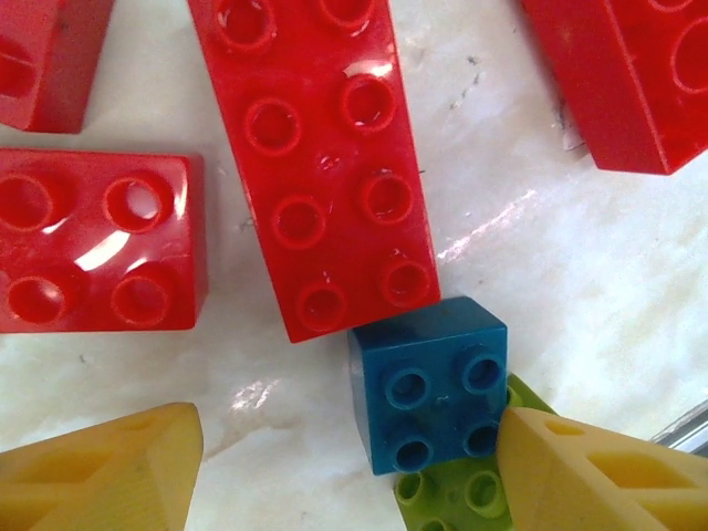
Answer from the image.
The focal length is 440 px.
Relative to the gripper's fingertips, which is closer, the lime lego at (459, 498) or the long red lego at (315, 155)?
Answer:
the lime lego
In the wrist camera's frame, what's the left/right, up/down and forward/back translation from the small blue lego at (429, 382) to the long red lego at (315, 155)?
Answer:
left: 2.3 cm, then up: 4.3 cm, then back: 1.5 cm
